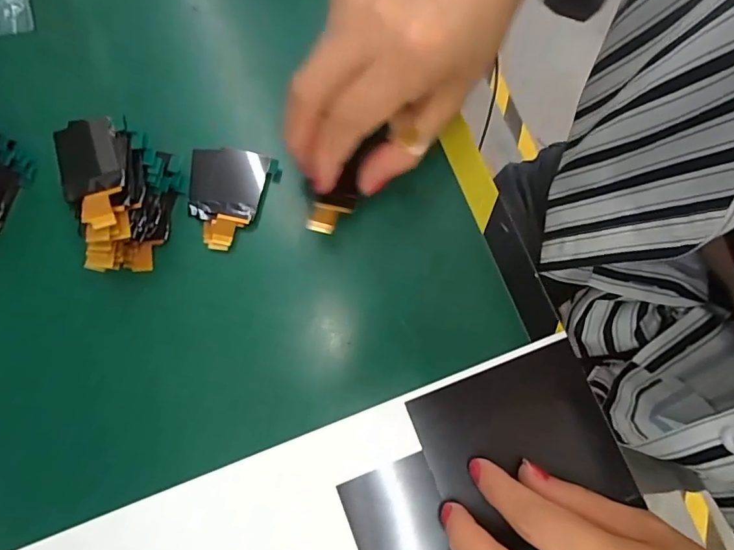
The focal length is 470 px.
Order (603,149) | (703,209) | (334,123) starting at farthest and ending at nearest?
(603,149), (703,209), (334,123)

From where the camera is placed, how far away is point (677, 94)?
0.211 meters

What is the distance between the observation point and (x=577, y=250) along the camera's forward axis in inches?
11.70

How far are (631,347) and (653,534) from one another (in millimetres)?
154

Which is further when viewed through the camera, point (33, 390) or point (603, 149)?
point (603, 149)

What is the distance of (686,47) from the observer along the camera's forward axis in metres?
0.204

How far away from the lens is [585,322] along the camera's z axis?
0.331 m

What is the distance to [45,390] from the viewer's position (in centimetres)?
23.7

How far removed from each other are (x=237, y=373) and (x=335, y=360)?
50mm

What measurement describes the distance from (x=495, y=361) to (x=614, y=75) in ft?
0.599

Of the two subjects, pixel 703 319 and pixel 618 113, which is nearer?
pixel 618 113

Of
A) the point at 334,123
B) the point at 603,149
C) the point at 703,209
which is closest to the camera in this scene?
the point at 334,123

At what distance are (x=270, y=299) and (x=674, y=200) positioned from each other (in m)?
0.215

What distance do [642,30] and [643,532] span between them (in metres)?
0.243

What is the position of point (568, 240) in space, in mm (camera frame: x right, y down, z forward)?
(129, -22, 302)

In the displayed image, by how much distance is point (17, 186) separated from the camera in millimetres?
251

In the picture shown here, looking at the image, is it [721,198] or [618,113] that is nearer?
[721,198]

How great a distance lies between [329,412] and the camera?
0.230m

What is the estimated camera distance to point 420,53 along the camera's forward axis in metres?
0.191

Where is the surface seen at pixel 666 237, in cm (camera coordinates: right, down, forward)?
(15.9, -2.0, 25.0)

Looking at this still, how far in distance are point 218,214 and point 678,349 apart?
28.6cm

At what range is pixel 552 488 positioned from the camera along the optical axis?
8.14 inches

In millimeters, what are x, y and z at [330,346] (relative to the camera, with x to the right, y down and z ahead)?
(-19, 37, 243)
